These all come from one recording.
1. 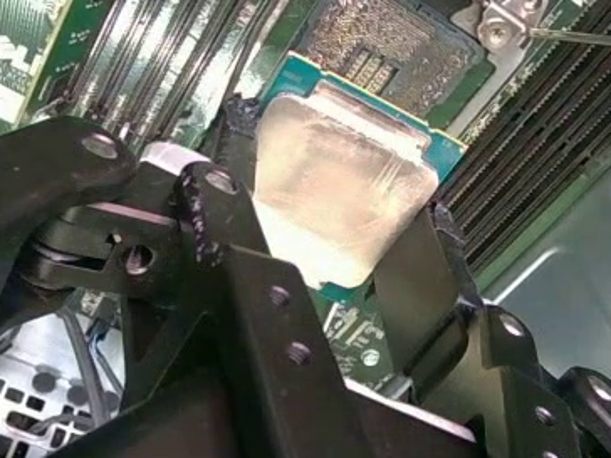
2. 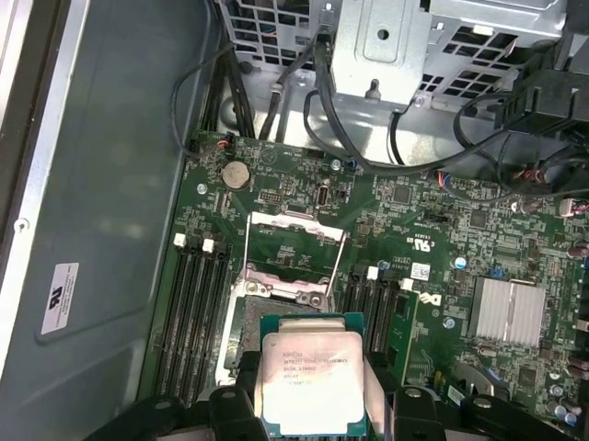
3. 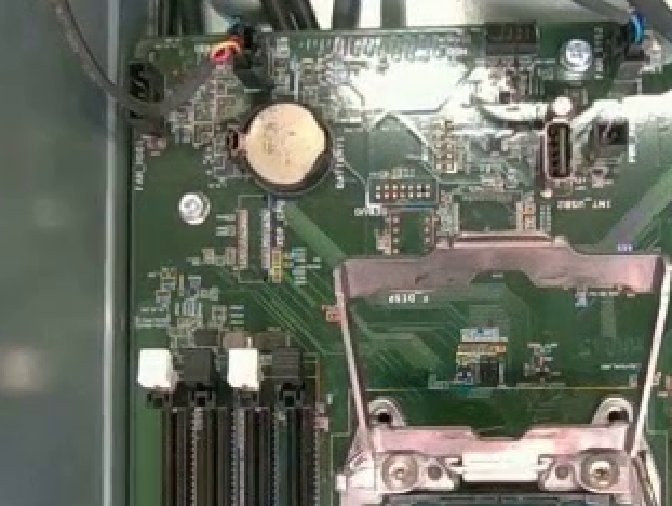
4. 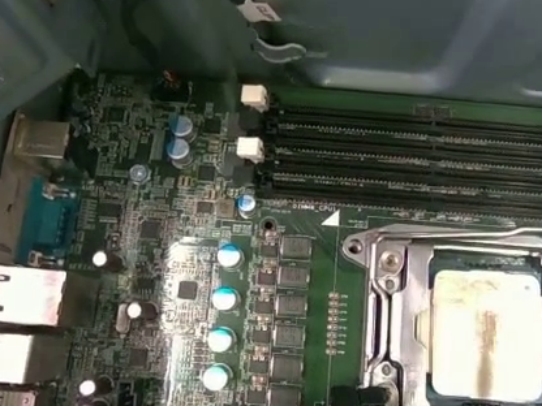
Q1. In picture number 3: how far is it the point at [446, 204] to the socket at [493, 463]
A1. approx. 0.063 m

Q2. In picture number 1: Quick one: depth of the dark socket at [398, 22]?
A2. approx. 0.198 m

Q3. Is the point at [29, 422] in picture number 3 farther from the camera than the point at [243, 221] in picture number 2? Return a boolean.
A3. false

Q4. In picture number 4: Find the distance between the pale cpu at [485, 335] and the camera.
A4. approx. 0.170 m

